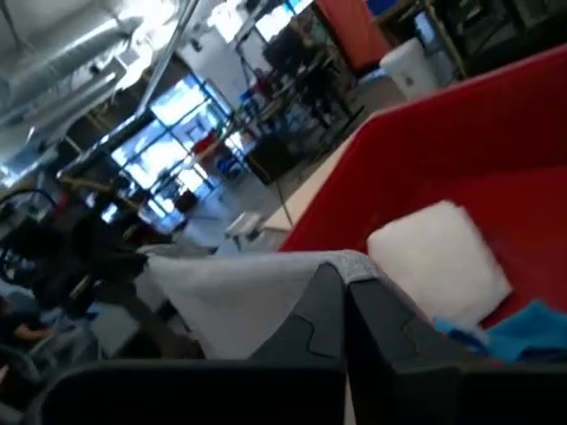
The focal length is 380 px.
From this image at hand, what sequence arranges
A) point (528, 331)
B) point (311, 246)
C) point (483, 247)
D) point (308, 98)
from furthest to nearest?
point (308, 98), point (311, 246), point (483, 247), point (528, 331)

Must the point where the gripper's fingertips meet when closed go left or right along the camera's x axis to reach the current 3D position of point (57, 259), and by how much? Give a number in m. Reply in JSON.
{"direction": "left", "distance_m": 0.368}

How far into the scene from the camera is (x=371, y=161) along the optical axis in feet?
2.767

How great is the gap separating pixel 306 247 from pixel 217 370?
2.379 ft

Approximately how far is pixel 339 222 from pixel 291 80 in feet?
17.528

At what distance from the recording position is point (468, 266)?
0.563 m

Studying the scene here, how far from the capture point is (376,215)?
0.838m

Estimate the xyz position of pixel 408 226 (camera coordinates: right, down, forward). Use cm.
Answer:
(21.2, 2.3, 64.0)

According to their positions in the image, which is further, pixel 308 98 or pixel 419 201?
pixel 308 98

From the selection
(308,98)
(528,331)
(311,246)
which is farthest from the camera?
(308,98)

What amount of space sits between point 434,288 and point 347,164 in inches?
13.43

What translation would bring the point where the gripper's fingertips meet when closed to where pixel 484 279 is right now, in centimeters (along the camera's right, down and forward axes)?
(28.2, 8.0, 44.3)

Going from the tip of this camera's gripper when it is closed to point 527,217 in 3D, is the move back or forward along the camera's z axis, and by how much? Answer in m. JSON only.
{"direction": "forward", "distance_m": 0.498}

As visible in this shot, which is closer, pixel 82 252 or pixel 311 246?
pixel 82 252

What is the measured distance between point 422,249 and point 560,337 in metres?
0.217

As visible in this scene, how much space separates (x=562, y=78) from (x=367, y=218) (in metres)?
0.428

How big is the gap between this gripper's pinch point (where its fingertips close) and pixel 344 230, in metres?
0.698

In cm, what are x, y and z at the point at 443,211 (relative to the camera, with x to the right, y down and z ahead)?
(26.7, -0.1, 62.5)

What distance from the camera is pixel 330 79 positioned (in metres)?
5.728

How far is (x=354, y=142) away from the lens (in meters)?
0.836

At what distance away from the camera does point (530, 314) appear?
465 millimetres

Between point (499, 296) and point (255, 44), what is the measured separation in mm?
6167

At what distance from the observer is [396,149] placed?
84.2 centimetres

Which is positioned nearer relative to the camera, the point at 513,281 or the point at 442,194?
the point at 513,281

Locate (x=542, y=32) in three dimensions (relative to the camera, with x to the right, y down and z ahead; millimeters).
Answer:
(1625, -1129, 2300)

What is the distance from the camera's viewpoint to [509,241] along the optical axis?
0.603 meters

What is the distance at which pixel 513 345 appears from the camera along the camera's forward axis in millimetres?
462
